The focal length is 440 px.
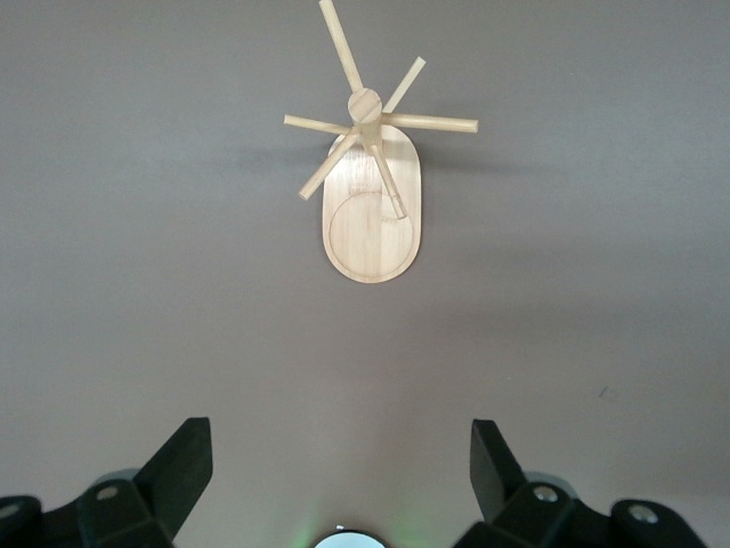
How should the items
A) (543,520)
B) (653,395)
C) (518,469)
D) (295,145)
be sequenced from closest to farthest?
(543,520) < (518,469) < (295,145) < (653,395)

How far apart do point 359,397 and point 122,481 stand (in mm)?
583

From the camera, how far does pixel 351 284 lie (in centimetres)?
64.5

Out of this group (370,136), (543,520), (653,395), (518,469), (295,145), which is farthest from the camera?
(653,395)

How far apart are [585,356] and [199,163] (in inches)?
24.70

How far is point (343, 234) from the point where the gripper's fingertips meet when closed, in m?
0.476

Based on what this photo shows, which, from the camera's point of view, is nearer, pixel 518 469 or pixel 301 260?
pixel 518 469

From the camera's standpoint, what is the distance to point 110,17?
0.586 metres

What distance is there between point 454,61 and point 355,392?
0.490 m

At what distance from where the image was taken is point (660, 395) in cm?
66.3

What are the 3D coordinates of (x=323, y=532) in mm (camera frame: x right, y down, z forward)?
(-74, 416, 721)

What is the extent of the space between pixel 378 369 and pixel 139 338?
0.365m

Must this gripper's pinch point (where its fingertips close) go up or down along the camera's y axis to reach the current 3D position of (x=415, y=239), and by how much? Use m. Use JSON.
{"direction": "up", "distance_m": 0.118}

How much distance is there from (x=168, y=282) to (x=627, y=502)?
25.85 inches

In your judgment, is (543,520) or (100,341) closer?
(543,520)

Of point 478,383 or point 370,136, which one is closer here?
point 370,136

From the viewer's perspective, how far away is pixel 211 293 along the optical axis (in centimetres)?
65.3

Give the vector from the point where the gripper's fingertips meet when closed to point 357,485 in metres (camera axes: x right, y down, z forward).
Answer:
(-0.007, 0.268, 0.539)

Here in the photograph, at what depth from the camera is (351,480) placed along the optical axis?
0.702 meters

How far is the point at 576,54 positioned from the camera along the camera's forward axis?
580 millimetres

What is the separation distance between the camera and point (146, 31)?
23.14 inches

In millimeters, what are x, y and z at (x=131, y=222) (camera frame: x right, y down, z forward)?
(-343, -82, 636)

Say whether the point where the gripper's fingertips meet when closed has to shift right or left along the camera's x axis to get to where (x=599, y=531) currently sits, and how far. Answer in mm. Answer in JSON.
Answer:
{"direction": "right", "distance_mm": 63}

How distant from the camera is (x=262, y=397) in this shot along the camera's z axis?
0.681 m

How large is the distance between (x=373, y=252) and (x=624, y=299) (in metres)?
0.371

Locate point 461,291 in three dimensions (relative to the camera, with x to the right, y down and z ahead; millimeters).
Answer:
(134, 19, 642)

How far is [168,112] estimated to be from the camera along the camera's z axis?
0.606 m
